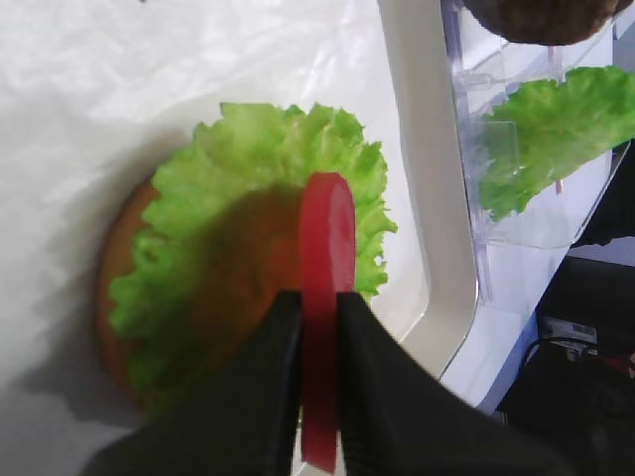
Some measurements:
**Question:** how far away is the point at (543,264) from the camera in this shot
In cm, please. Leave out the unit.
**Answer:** 45.3

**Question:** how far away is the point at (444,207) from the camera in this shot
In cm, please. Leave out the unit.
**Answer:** 26.1

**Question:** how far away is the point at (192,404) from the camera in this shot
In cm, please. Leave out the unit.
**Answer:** 7.0

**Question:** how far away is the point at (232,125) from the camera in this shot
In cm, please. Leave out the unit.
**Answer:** 13.3

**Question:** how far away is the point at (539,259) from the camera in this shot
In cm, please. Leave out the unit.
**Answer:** 44.4

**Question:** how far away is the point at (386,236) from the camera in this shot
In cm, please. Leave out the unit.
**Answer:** 24.5

